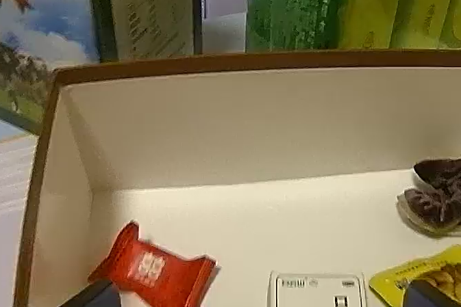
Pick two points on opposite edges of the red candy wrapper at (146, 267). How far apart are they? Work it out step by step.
Real size ≈ 6.3 cm
Edge pixels: (110, 250), (203, 294)
Size in pixels = sqrt((203 - 110)^2 + (294 - 250)^2) = 103 px
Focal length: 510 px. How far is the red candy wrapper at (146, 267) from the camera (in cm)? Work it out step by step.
Depth = focal length * real size / size in pixels = 510 * 6.3 / 103 = 31.2 cm
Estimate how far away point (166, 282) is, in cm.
29.5
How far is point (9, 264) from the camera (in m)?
0.314
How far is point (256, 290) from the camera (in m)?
0.318
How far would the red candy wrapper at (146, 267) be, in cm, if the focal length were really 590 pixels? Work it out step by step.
Depth = focal length * real size / size in pixels = 590 * 6.3 / 103 = 36.1 cm
